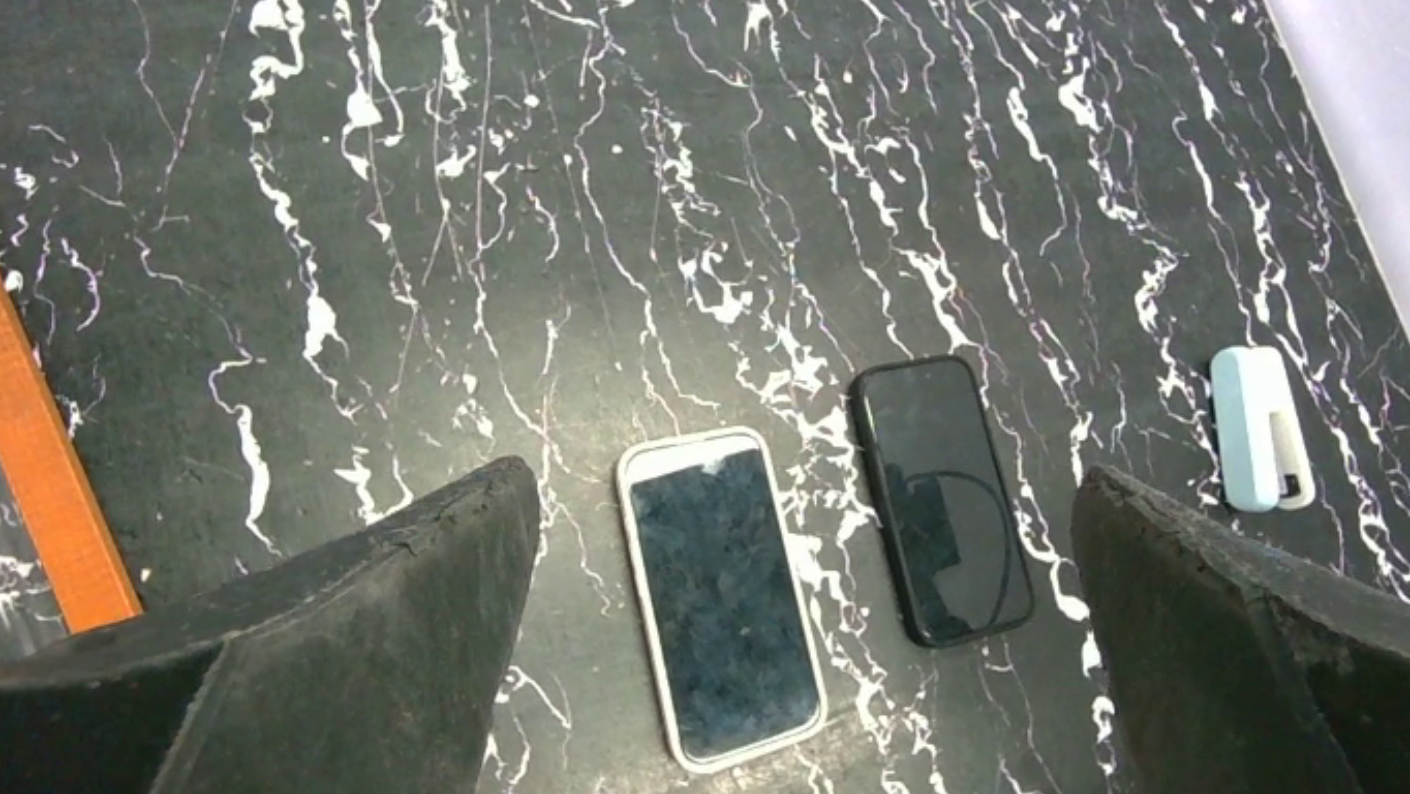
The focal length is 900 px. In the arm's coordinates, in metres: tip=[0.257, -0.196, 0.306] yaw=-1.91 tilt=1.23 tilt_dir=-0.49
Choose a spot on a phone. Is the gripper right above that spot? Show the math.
Phone: at (720, 594)
Spot straight below the gripper: (559, 601)
Offset right in the image ≈ 0.072 m
Offset up in the image ≈ 0.004 m
Image right, in the arm's axes = (cos(yaw), sin(yaw)) = (cos(-1.91), sin(-1.91)) = (-0.333, -0.943)
Image up, in the arm's axes = (-sin(yaw), cos(yaw)) = (0.943, -0.333)
Move = offset right * image right + offset up * image up = 0.072 * (-0.333, -0.943) + 0.004 * (0.943, -0.333) = (-0.020, -0.069) m
Goal = tip + move = (0.257, -0.196) + (-0.020, -0.069) = (0.237, -0.265) m
Length of the move = sqrt((-0.020)^2 + (-0.069)^2) = 0.072 m
Lined up (within 0.02 m)? 0.072 >= 0.02, so no
